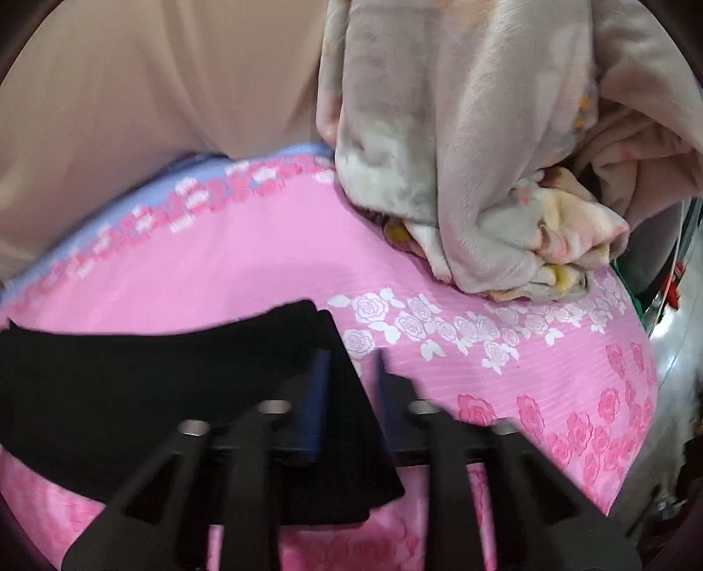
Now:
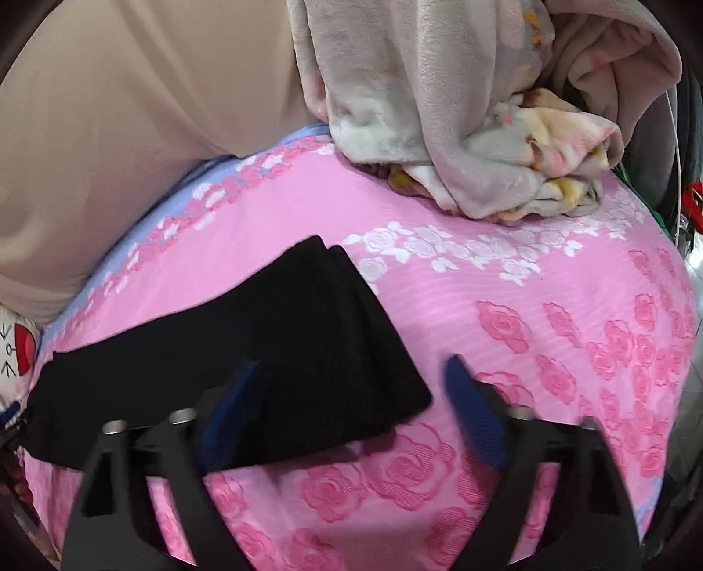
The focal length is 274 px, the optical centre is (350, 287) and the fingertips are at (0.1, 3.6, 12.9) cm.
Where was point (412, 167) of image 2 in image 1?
[414, 225]
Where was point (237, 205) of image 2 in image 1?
[219, 216]
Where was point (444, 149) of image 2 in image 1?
[458, 225]
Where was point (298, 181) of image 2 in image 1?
[290, 207]
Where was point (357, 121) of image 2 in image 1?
[367, 160]
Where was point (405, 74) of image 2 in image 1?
[434, 122]
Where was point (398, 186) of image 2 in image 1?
[393, 239]
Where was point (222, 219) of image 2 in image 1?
[200, 228]
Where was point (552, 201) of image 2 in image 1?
[544, 286]
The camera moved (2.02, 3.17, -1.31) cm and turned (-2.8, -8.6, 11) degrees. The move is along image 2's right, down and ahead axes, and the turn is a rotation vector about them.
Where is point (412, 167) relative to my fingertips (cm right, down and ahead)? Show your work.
Match in image 1: (414, 225)
Lens distortion: too large to triangulate
Estimated depth ≈ 22.7 cm
Right of the camera ≈ 5.6 cm
Down from the camera ≈ -10.8 cm
Offset = (right, down, depth) - fingertips = (5.6, -10.8, 22.7) - (0.1, 3.6, 12.9) = (5.5, -14.4, 9.8) cm
Between the fingers? no
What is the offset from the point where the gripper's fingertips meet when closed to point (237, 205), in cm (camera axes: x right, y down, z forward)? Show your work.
Match in image 1: (219, 216)
Lens distortion: too large to triangulate
Estimated depth ≈ 28.8 cm
Right of the camera ≈ -13.1 cm
Down from the camera ≈ -9.5 cm
Offset = (right, down, depth) - fingertips = (-13.1, -9.5, 28.8) - (0.1, 3.6, 12.9) = (-13.2, -13.1, 15.9) cm
Between the fingers? no
